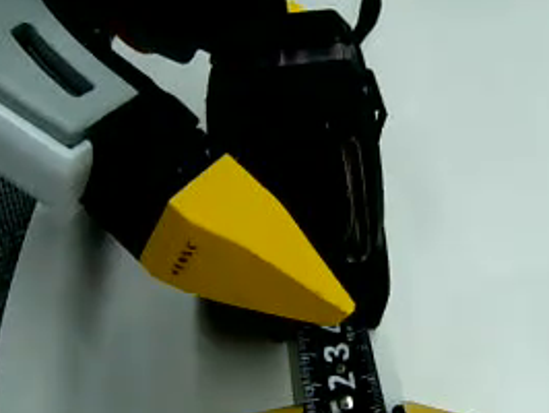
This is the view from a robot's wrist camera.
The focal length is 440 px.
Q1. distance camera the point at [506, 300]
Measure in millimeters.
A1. That's 141 millimeters.

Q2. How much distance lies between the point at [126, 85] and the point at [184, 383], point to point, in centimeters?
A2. roughly 10.5 centimeters

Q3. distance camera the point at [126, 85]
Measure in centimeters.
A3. The camera is 9.8 centimeters from the point at [126, 85].

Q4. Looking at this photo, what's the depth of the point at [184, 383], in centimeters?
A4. 14.8 centimeters from the camera.

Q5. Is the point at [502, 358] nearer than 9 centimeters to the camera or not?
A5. No.

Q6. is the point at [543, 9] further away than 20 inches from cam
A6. No.

